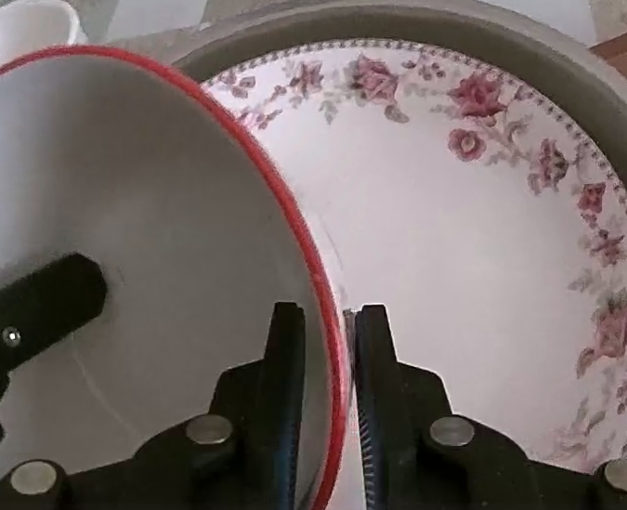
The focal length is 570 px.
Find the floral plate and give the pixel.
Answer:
(496, 222)

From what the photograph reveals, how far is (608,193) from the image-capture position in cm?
14.1

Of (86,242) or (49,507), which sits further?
(86,242)

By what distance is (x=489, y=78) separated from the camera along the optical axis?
0.163 metres

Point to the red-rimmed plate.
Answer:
[87, 203]

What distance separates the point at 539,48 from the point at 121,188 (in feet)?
0.428

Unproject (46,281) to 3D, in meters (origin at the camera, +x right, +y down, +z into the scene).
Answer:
(-0.069, 0.009, 0.137)

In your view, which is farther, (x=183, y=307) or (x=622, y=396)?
(x=183, y=307)

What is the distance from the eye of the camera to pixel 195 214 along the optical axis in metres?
0.148

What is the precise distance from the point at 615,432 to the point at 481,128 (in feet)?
0.329

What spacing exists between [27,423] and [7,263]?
46 mm

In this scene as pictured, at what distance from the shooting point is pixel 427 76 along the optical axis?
6.88 inches

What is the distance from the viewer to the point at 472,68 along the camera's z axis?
165 millimetres

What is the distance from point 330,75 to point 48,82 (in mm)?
103

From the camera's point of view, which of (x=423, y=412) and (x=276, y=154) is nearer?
(x=423, y=412)

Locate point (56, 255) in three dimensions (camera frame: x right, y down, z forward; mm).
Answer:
(-72, 2, 149)

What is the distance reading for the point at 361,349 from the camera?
101 millimetres

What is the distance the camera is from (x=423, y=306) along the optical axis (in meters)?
0.175

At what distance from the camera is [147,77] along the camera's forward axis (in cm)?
10.4
